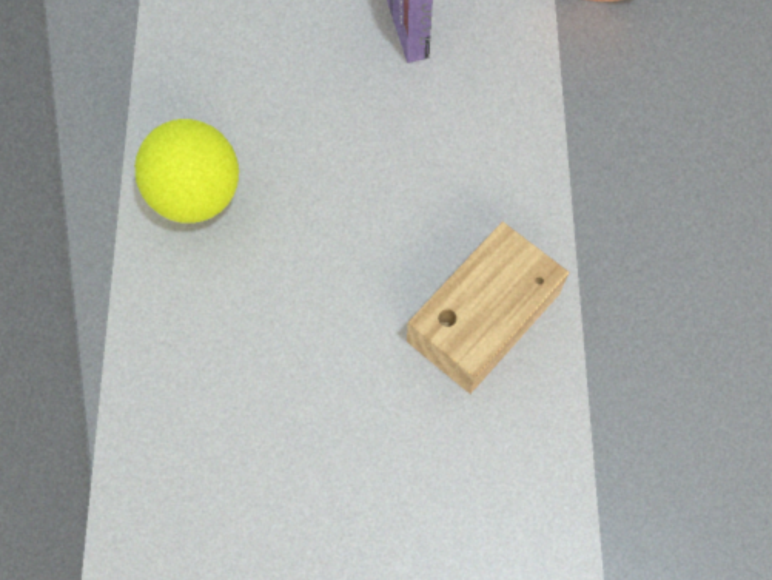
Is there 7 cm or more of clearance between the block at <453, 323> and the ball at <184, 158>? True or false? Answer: true
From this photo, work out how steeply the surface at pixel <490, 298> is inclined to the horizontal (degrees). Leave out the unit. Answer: 0
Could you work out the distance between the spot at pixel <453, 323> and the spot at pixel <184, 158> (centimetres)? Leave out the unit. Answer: 17
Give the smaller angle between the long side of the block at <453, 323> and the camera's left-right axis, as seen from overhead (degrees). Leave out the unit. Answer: 49
